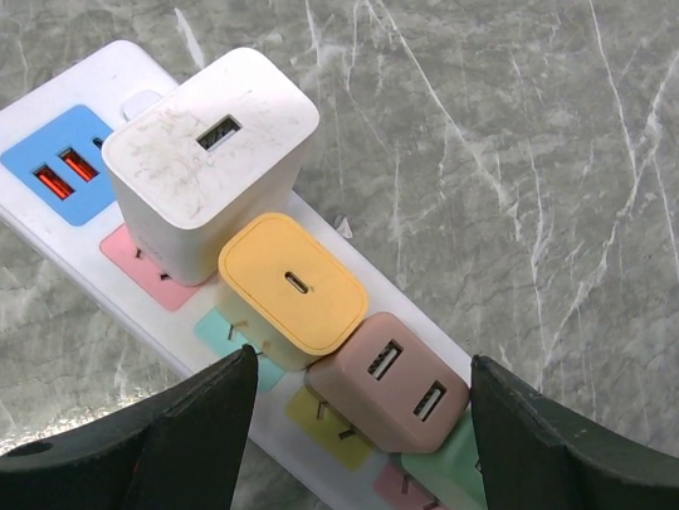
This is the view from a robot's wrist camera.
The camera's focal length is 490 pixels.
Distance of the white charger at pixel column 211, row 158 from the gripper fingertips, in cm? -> The straight-line distance between the gripper tips and the white charger at pixel column 211, row 158 is 7.1 centimetres.
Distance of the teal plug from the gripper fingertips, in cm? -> The straight-line distance between the gripper tips and the teal plug is 4.0 centimetres.
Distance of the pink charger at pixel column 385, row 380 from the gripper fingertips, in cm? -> The straight-line distance between the gripper tips and the pink charger at pixel column 385, row 380 is 1.2 centimetres.
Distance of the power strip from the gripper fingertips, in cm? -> The straight-line distance between the gripper tips and the power strip is 13.8 centimetres.
